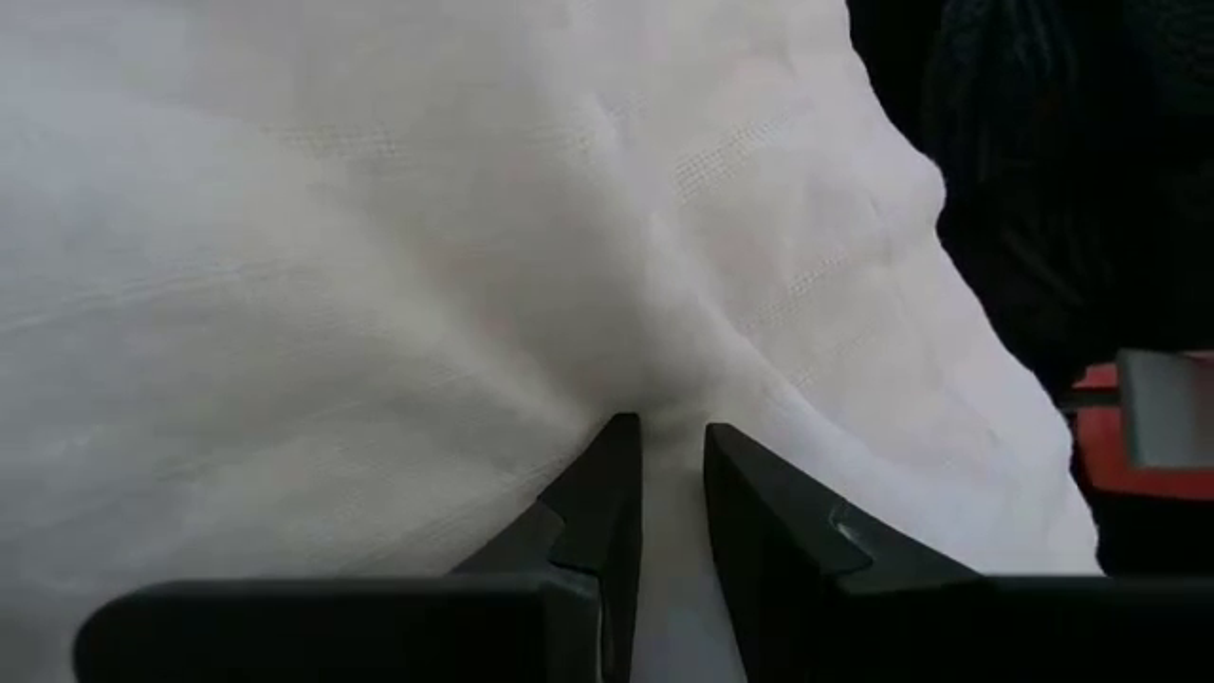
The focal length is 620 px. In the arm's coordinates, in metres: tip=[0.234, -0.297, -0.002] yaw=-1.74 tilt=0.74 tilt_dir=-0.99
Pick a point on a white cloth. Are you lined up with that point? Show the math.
White cloth: pixel (653, 387)
Where the gripper would land, going straight down: (669, 454)
Offset right in the image ≈ -0.003 m
Offset up in the image ≈ 0.012 m
Image right, in the arm's axes = (cos(yaw), sin(yaw)) = (cos(-1.74), sin(-1.74)) = (-0.168, -0.986)
Image up, in the arm's axes = (-sin(yaw), cos(yaw)) = (0.986, -0.168)
Move = offset right · image right + offset up · image up = -0.003 · (-0.168, -0.986) + 0.012 · (0.986, -0.168) = (0.012, 0.001) m
Target = tip + move = (0.234, -0.297) + (0.012, 0.001) = (0.246, -0.296) m
Distance to move = √(0.012² + 0.001²) = 0.012 m
Lined up (within 0.02 m)? 0.012 < 0.02, so yes
